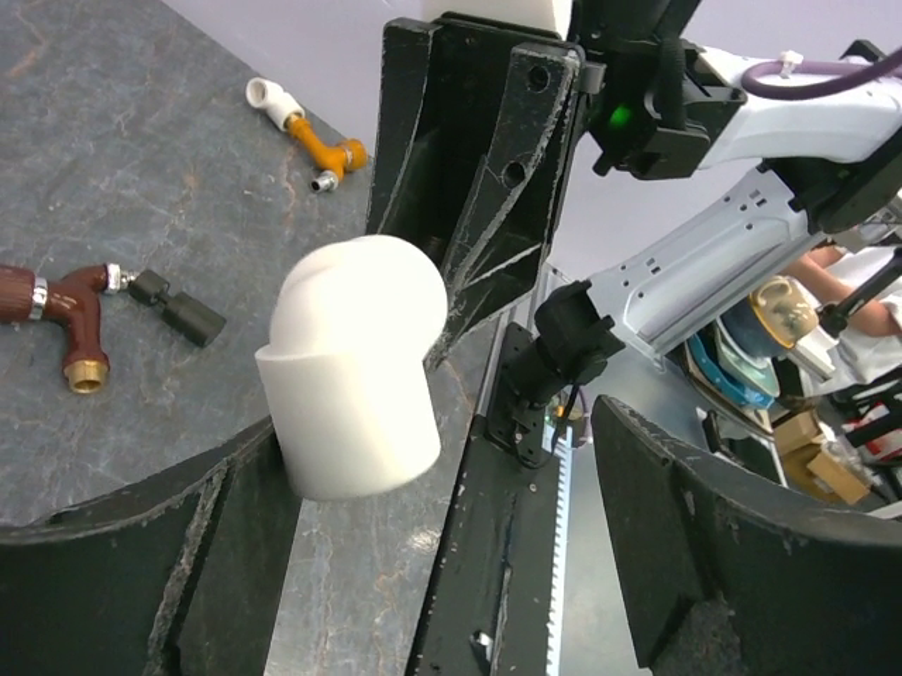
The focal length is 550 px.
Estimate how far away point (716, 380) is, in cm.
88.7
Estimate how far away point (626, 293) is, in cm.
52.5
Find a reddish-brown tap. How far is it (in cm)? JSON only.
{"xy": [66, 302], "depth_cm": 37.6}
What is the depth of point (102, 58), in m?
0.579
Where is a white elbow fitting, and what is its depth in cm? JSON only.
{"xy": [361, 306], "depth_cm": 10.6}
